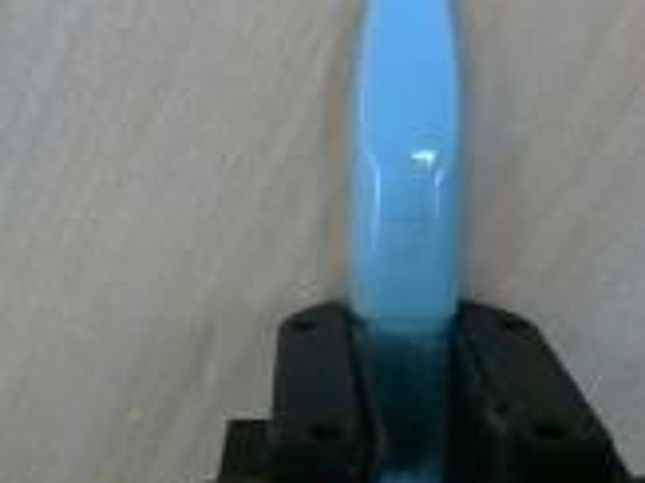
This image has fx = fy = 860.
- Give the 3D distance separating pixel column 464, row 37 and pixel column 496, row 199. In cm, please.
- 2 cm
- What's the range from the camera to pixel column 496, row 199, in cm?
- 10 cm
- What depth does the camera see the light blue toothbrush located at column 405, row 136 at, in cm?
- 8 cm
- I'd like the distance from the camera to pixel column 172, row 73. In cm, please.
- 10 cm
- Find the distance between pixel column 5, row 421 and the camera. In cm, please.
- 11 cm
- which is nearer, pixel column 405, row 148 or pixel column 1, row 271
- pixel column 405, row 148
